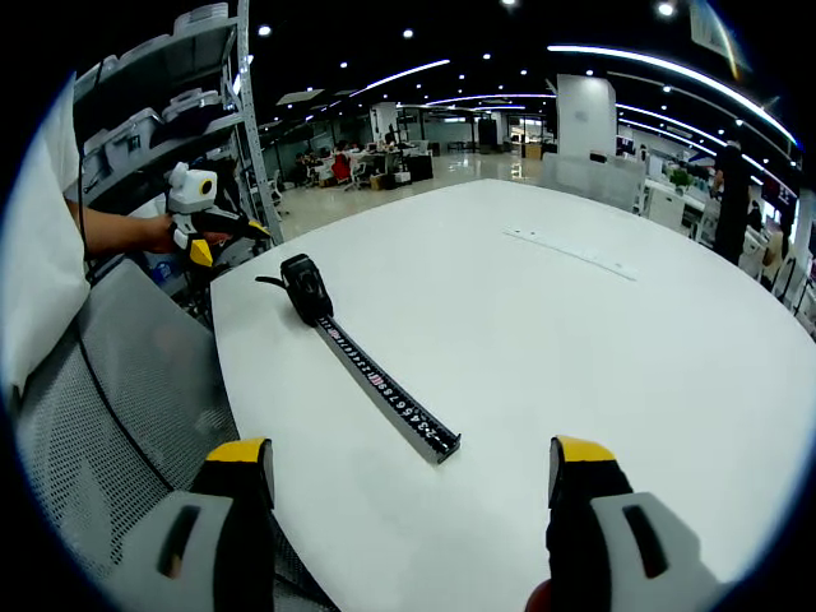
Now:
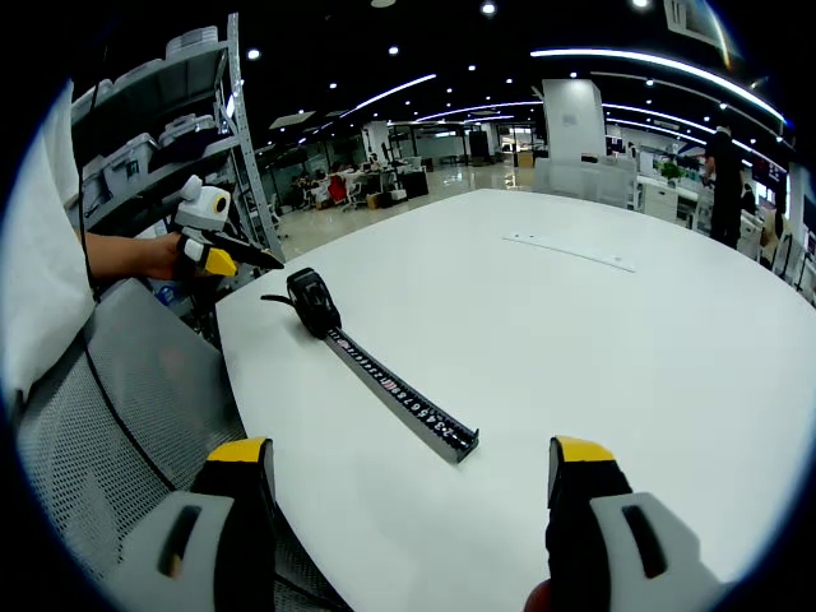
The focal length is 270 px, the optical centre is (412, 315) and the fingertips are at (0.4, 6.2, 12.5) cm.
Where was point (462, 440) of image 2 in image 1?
[443, 442]
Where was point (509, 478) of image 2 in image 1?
[489, 483]
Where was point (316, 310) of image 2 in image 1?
[308, 297]
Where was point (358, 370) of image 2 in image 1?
[347, 362]
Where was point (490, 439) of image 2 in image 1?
[472, 442]
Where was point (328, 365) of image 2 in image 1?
[318, 353]
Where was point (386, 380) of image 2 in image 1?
[374, 375]
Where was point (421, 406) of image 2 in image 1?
[406, 404]
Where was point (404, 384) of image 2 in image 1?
[391, 380]
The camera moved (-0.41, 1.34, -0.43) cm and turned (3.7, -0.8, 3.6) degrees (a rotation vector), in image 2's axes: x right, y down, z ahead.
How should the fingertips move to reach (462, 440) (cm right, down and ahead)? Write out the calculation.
Same point in image 1: (443, 442)
Lens distortion: small
With the camera's turn undone = (443, 442) rotated by (-3.7, 0.8, -3.6) degrees = (457, 462)
Parallax in y = 462 − 440 = 22 px
Pixels from centre = 462 − 315 = 147 px
Depth = (focal length × move down − pixels from centre × move ahead) / parallax = (270 × 1.34 − 147 × (-0.43)) / 22 = (361.8 − (-63.21)) / 22 = 425.01 / 22 = 19.3 cm
Right of the camera ≈ 3.9 cm
Down from the camera ≈ 9.8 cm
From the fingertips = (right, down, depth) − fingertips = (3.9, 9.8, 19.3) − (0.4, 6.2, 12.5) = (3.5, 3.6, 6.8) cm
Is that point where the fingertips would close? no
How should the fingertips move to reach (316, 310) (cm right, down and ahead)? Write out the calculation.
Same point in image 1: (308, 297)
Lens distortion: small
With the camera's turn undone = (308, 297) rotated by (-3.7, 0.8, -3.6) degrees = (312, 321)
Parallax in y = 321 − 310 = 11 px
Pixels from centre = 321 − 315 = 6 px
Depth = (focal length × move down − pixels from centre × move ahead) / parallax = (270 × 1.34 − 6 × (-0.43)) / 11 = (361.8 − (-2.58)) / 11 = 364.38 / 11 = 33.1 cm
Right of the camera ≈ -12.3 cm
Down from the camera ≈ -0.7 cm
From the fingertips = (right, down, depth) − fingertips = (-12.3, -0.7, 33.1) − (0.4, 6.2, 12.5) = (-12.7, -6.9, 20.6) cm
Is that point where the fingertips would close? no
